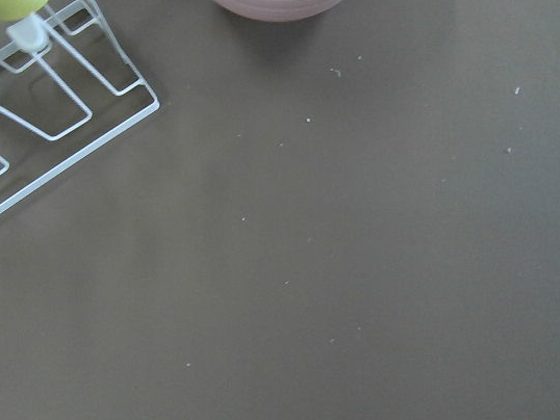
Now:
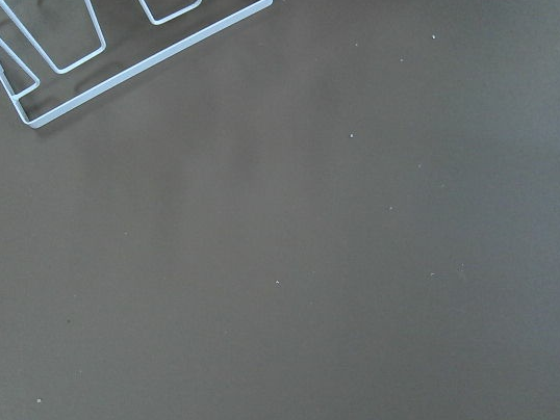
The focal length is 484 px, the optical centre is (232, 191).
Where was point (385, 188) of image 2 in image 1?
[278, 265]
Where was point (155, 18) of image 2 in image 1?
[52, 135]
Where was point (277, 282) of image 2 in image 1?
[185, 366]
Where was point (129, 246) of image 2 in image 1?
[45, 348]
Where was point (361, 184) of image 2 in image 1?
[255, 263]
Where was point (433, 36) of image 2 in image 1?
[308, 120]
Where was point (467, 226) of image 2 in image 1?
[357, 291]
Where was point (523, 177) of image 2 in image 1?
[403, 239]
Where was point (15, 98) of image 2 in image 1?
out of view
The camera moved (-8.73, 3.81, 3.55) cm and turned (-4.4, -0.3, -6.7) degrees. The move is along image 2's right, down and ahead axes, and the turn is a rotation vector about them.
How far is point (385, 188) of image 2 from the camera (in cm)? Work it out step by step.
Same point in image 1: (278, 265)
Lens distortion: small
Without the rotation = (278, 265) rotated by (4.4, 0.3, 6.7) degrees = (273, 232)
Shift in x = 273 - 385 = -112 px
Pixels from centre = 273 - 232 = 41 px
Depth = (focal length * move right - pixels from centre * move ahead) / shift = (484 * (-8.73) - 41 * 3.55) / (-112) = (-4225.32 - 145.55) / (-112) = -4370.87 / (-112) = 39.0 cm
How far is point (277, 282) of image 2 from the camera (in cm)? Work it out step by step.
Same point in image 1: (185, 366)
Lens distortion: small
Without the rotation = (185, 366) rotated by (4.4, 0.3, 6.7) degrees = (171, 319)
Shift in x = 171 - 277 = -106 px
Pixels from centre = 171 - 232 = -61 px
Depth = (focal length * move right - pixels from centre * move ahead) / shift = (484 * (-8.73) - (-61) * 3.55) / (-106) = (-4225.32 - (-216.55)) / (-106) = -4008.77 / (-106) = 37.8 cm
